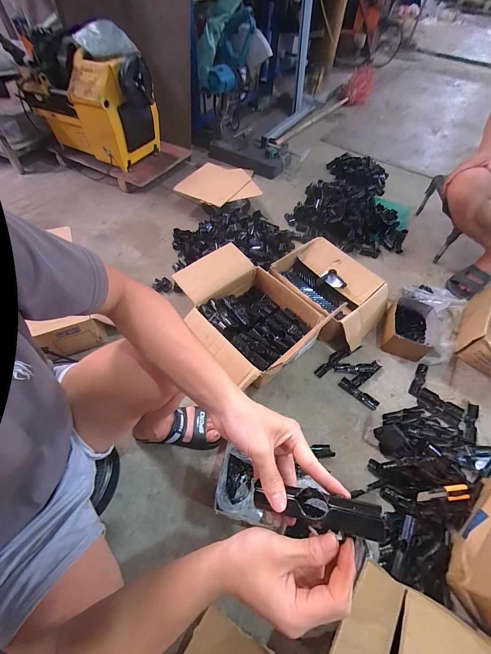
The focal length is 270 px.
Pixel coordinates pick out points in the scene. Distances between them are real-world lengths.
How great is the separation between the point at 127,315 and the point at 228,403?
7.26 inches

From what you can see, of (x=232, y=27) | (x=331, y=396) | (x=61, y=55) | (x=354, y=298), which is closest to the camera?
(x=331, y=396)

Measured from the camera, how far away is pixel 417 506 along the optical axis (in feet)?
2.190

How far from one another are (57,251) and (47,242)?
0.038 feet

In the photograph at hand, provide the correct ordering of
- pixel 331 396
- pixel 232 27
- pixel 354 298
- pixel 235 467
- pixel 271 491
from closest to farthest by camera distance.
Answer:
pixel 271 491, pixel 235 467, pixel 331 396, pixel 354 298, pixel 232 27

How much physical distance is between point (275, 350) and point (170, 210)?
3.234 feet

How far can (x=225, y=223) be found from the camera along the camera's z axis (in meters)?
1.181

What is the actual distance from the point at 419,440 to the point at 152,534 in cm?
73.3

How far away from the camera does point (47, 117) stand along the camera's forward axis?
1277 mm

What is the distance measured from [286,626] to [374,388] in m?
0.743

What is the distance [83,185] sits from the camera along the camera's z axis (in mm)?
1381

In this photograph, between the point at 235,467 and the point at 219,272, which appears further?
the point at 219,272

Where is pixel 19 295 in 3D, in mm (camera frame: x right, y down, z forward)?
(-222, -31, 263)

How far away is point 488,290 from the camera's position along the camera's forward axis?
3.334 feet

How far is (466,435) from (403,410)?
0.192 m

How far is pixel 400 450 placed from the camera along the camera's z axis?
2.422 feet

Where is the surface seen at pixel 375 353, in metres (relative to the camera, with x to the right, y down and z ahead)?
(0.456, 0.092, 0.939)

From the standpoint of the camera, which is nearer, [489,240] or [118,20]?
[489,240]

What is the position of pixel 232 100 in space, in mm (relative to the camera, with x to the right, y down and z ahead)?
(-69, -1245, 1476)

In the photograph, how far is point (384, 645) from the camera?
448mm

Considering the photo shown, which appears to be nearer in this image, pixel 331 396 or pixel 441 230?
pixel 331 396

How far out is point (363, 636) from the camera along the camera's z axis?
437 mm

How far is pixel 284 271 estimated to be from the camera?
1.050 meters
